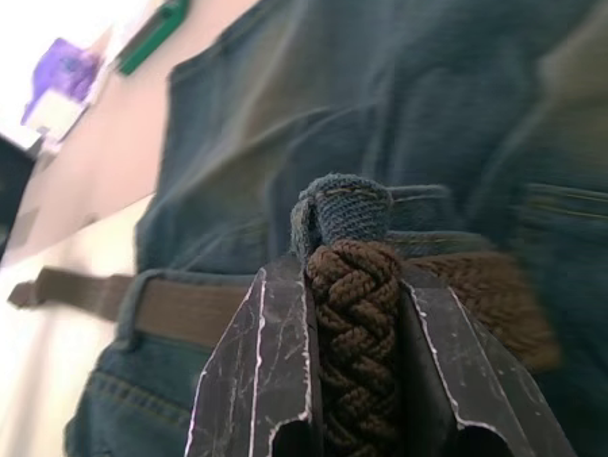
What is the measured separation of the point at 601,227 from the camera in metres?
0.147

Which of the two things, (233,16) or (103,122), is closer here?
(233,16)

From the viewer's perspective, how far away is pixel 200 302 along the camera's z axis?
25.6 cm

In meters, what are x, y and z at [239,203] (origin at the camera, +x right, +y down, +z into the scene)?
(-0.037, -0.014, 0.309)

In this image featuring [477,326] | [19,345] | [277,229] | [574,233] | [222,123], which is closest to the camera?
[477,326]

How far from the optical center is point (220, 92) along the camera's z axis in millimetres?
402

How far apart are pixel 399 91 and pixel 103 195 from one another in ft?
1.296

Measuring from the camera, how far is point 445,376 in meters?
0.063

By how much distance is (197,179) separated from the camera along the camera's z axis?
0.367 meters

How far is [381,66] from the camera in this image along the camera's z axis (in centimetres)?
25.2

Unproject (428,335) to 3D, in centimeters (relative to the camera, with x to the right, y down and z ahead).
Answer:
(1.6, 1.4, 6.8)

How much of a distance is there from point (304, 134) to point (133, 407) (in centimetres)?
16.5

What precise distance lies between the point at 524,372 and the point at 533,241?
0.337 ft

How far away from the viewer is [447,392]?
2.43 inches

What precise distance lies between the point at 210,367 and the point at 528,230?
0.125m

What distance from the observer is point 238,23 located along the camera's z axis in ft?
1.394

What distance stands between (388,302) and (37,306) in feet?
1.948

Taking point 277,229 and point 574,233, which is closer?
point 574,233

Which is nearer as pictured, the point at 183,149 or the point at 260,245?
the point at 260,245

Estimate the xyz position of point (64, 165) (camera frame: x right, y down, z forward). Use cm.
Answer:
(-33.3, -8.7, 73.6)

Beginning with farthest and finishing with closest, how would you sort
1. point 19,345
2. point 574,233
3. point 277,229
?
point 19,345
point 277,229
point 574,233

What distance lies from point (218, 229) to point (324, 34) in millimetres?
130

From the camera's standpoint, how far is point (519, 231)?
163 mm
